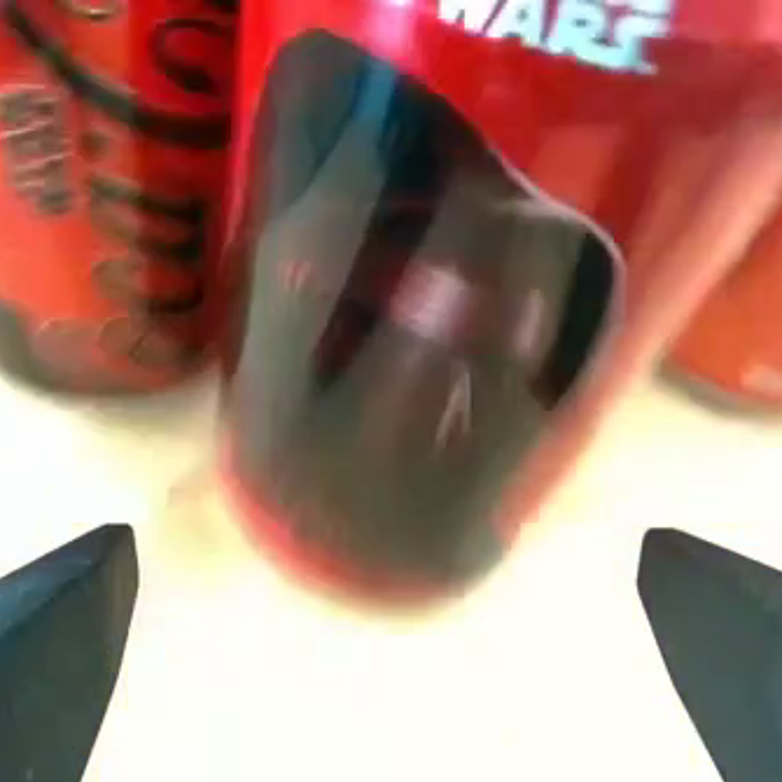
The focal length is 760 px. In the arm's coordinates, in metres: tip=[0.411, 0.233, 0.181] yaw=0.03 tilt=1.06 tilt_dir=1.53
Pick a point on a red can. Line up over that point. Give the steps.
Red can: pixel (519, 159)
Going straight down, the gripper lands at: (354, 657)
Gap right in the picture ≈ 0.002 m
Gap up in the picture ≈ 0.013 m
Picture right, in the arm's axes = (cos(yaw), sin(yaw)) = (cos(0.03), sin(0.03)) = (1.000, 0.030)
Picture up, in the arm's axes = (-sin(yaw), cos(yaw)) = (-0.030, 1.000)
Move = gap right × picture right + gap up × picture up = 0.002 × (1.000, 0.030) + 0.013 × (-0.030, 1.000) = (0.002, 0.013) m
Goal = tip + move = (0.411, 0.233) + (0.002, 0.013) = (0.413, 0.246) m
Length of the move = √(0.002² + 0.013²) = 0.013 m
Already lined up (within 0.02 m)? 0.013 < 0.02, so yes
